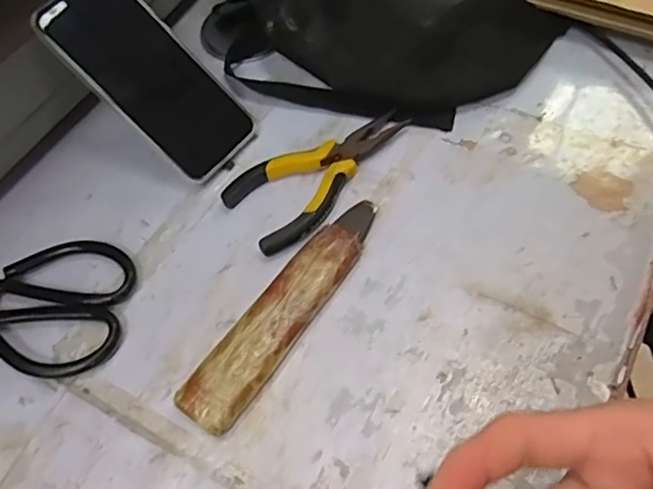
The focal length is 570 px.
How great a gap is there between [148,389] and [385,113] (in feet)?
0.90

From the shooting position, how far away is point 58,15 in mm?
416

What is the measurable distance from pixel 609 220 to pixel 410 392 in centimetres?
19.6

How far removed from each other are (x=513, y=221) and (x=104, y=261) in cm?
30.2

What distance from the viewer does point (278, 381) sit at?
1.246 feet

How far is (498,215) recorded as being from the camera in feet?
1.40

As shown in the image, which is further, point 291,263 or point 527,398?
point 291,263

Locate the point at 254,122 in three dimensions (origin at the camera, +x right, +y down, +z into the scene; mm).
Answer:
(-60, -103, 487)

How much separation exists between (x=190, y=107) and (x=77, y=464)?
262 millimetres

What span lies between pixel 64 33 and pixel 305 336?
0.905ft

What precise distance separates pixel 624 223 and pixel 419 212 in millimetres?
149

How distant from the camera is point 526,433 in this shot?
22.3 cm

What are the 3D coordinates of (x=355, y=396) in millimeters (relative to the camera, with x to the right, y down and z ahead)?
(19, 98, 369)

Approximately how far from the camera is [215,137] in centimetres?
45.4

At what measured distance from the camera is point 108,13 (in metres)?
0.43

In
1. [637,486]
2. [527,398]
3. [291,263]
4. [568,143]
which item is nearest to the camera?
[637,486]

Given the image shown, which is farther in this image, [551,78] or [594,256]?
[551,78]

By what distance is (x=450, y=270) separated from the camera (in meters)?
0.41

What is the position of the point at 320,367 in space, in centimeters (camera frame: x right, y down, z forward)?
(-0.3, 8.1, 38.0)

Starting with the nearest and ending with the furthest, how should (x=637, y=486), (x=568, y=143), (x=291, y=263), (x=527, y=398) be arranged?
(x=637, y=486) → (x=527, y=398) → (x=291, y=263) → (x=568, y=143)

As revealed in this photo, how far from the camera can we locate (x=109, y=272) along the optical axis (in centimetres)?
42.3

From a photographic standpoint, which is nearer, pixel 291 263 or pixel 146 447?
pixel 146 447

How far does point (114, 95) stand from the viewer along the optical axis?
0.43 metres
